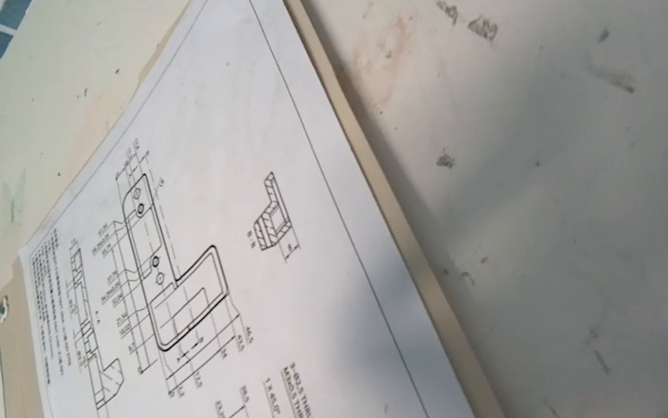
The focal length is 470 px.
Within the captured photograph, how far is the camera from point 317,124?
0.154 metres

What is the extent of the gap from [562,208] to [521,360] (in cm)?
3.3

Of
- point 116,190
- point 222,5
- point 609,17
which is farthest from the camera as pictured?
point 116,190

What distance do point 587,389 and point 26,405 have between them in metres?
0.294

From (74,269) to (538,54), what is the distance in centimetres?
23.8

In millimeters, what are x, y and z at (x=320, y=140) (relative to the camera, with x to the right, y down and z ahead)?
(-3, -19, 153)

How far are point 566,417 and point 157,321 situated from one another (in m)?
0.161

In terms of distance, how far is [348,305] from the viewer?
13.5 cm

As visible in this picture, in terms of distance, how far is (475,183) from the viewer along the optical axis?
0.375 feet

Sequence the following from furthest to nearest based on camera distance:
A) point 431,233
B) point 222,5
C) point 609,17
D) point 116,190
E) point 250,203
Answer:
point 116,190 > point 222,5 > point 250,203 > point 431,233 > point 609,17

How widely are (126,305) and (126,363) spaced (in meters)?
0.023

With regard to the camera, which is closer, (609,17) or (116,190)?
(609,17)

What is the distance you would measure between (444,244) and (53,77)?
0.941 ft

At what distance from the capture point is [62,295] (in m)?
0.261

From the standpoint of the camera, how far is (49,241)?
282 millimetres

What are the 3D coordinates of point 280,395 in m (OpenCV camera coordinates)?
(-0.016, 0.056, 0.149)

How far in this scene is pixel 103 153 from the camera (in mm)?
252

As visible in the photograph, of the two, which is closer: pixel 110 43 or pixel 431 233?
pixel 431 233

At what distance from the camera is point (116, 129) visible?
24.5 centimetres

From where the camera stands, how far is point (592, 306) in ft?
0.301

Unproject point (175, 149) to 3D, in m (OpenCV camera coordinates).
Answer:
(-0.063, -0.022, 0.207)

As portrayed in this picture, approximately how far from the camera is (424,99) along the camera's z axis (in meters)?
0.129

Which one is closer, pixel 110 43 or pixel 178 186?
pixel 178 186
